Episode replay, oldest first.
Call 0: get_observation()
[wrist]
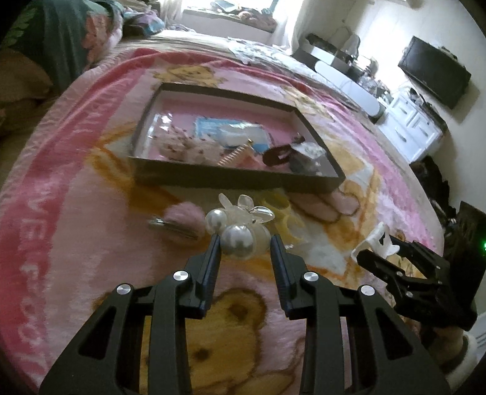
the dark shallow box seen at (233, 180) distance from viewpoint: 22 centimeters
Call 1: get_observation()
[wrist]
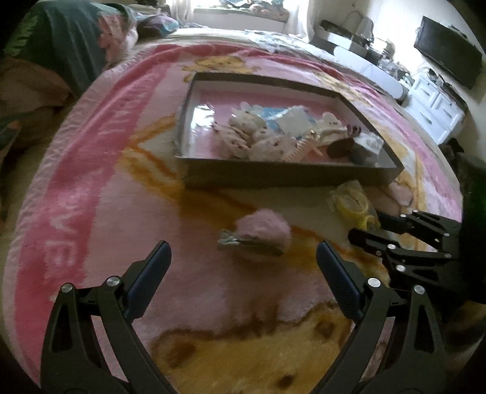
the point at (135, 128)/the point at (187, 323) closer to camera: the point at (187, 323)
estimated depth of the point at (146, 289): 7 centimeters
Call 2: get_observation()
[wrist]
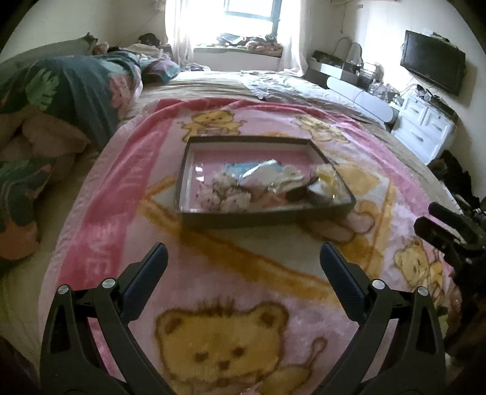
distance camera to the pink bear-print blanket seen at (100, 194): 29 centimeters
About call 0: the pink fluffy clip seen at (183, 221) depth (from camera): 15 centimeters
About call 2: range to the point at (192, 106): 60 centimeters
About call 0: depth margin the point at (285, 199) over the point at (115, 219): 7 centimeters
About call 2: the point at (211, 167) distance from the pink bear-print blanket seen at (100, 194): 24 centimeters
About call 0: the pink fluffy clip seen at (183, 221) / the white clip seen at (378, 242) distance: 19 centimeters
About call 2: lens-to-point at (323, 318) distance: 17 centimeters
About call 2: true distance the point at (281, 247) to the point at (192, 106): 56 centimeters
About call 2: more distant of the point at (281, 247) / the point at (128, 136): the point at (128, 136)
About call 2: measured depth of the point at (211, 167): 38 centimeters
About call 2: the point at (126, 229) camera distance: 25 centimeters
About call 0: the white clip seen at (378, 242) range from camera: 16 centimeters
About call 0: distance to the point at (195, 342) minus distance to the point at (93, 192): -5 centimeters
